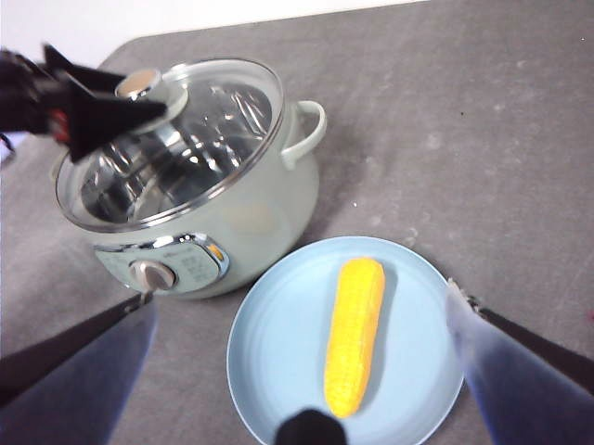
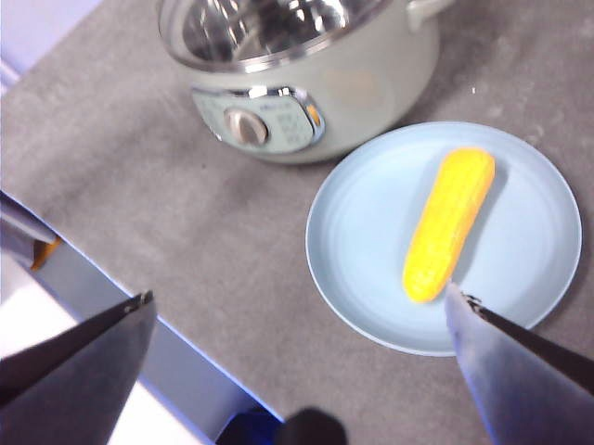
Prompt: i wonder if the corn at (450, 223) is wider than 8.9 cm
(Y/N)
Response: N

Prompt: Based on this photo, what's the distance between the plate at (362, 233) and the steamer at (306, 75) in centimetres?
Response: 13.7 cm

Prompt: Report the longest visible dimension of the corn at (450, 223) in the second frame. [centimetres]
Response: 12.9 cm

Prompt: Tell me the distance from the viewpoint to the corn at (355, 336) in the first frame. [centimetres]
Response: 32.8 cm

